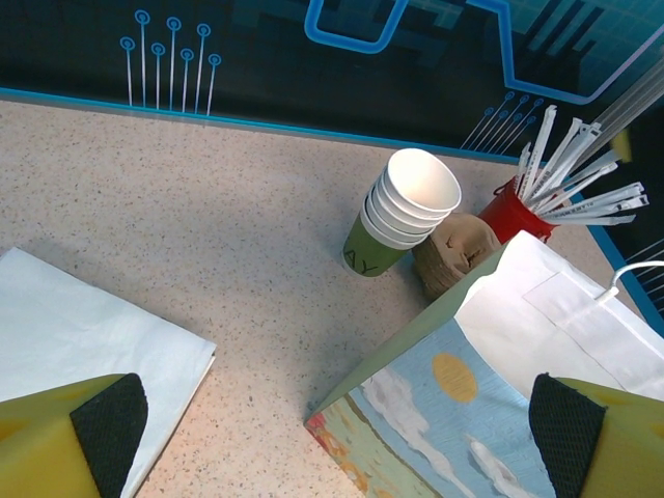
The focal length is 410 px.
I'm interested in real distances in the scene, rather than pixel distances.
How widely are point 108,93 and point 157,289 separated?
0.32m

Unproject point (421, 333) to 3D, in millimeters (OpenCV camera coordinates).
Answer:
(56, 53, 253)

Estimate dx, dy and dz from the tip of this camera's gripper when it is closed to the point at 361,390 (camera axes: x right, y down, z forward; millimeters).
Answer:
(21, 74, 215)

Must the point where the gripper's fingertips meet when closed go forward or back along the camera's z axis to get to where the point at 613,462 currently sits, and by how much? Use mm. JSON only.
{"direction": "back", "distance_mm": 26}

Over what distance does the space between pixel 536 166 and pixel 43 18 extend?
68.5 cm

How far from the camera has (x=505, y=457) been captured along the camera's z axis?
0.730ft

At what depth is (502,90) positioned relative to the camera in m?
0.72

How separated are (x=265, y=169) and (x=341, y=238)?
0.506ft

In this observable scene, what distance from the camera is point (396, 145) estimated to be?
0.76 metres

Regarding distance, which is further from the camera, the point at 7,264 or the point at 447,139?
the point at 447,139

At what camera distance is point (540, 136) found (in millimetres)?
587

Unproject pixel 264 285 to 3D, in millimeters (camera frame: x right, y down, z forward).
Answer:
(-83, 46, 493)

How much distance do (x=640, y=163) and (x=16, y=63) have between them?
105.3cm

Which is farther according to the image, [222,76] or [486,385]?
[222,76]

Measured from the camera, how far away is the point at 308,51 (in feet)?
1.92

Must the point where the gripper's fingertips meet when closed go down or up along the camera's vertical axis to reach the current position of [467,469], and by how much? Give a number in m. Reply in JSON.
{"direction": "down", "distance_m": 0.104}

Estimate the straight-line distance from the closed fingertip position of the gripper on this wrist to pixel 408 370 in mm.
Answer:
176

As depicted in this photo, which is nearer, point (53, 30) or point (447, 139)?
point (53, 30)

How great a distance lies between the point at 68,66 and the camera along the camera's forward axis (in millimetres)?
530

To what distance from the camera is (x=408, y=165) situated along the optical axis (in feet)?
1.49

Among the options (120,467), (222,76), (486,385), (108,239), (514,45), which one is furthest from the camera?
(514,45)

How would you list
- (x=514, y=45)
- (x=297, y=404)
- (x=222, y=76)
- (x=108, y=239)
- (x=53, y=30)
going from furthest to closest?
1. (x=514, y=45)
2. (x=222, y=76)
3. (x=53, y=30)
4. (x=108, y=239)
5. (x=297, y=404)

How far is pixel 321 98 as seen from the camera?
0.66 meters

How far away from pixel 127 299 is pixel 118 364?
108 millimetres

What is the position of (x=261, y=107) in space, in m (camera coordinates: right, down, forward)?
(-0.112, -0.227, 0.647)

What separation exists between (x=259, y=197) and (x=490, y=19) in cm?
43.6

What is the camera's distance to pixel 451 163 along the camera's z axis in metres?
0.78
